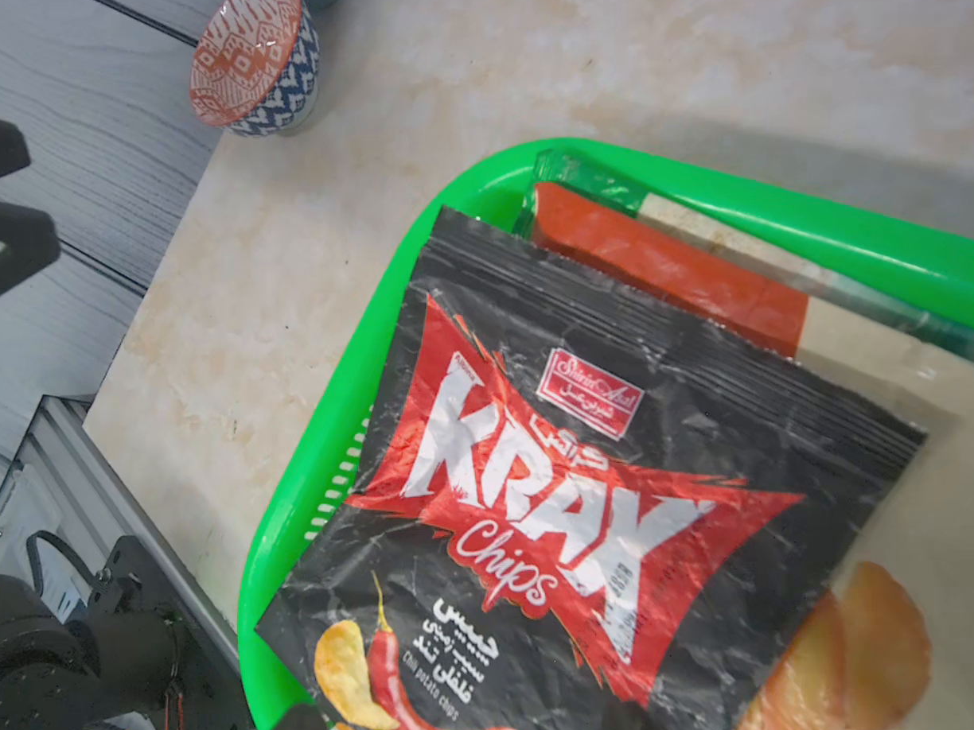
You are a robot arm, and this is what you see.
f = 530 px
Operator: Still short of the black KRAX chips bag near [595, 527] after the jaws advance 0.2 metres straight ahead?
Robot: no
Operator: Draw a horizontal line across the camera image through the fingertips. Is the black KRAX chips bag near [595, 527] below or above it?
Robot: In the camera image, the black KRAX chips bag near [595, 527] is above the fingertips.
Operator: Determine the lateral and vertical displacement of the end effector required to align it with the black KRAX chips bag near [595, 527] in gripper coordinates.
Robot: Shift 41 millimetres right and 23 millimetres down.
